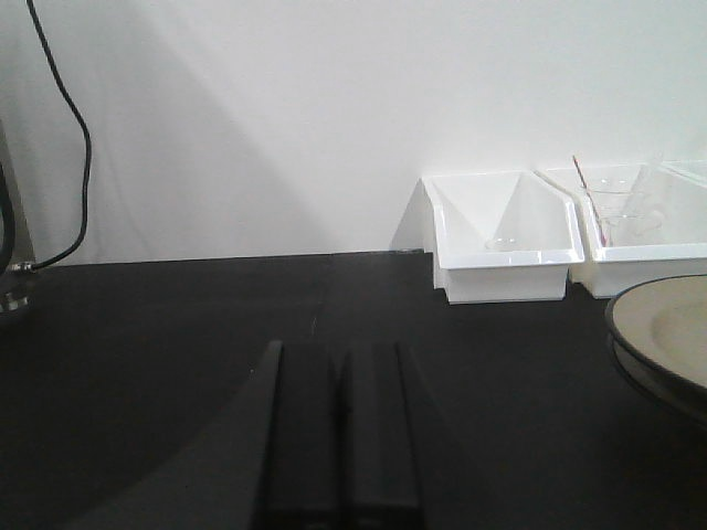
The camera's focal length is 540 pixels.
Between point 509,446 and point 479,281, the lens is nearest to point 509,446.
The camera depth at point 426,340 is 0.561 m.
Comparing point 507,319 with point 307,361, the object at greater depth is point 507,319.
A straight line from point 479,281 to point 628,138 would be 0.346 m long.
Point 628,138 is at a depth of 0.773 m.
